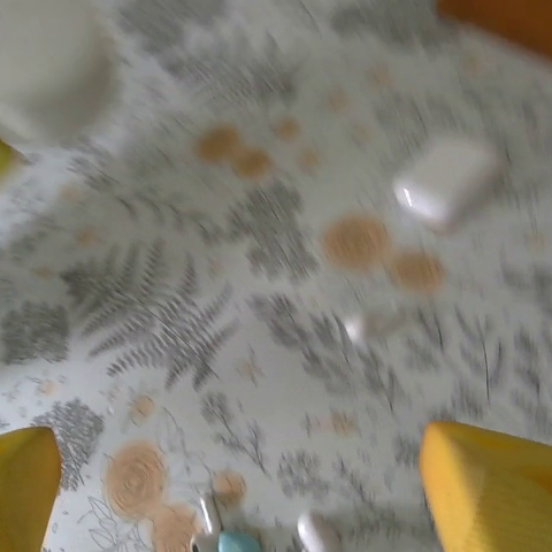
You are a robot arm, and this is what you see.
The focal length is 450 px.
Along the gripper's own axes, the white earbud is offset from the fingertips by 2 in to the right, 5 in down and 3 in forward.
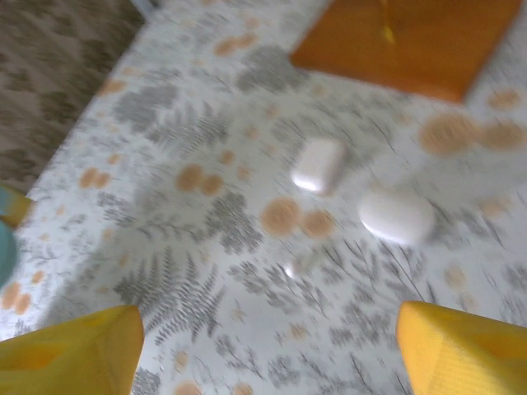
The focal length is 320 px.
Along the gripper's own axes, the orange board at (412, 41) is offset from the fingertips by 6 in to the right, 3 in up and 12 in forward.
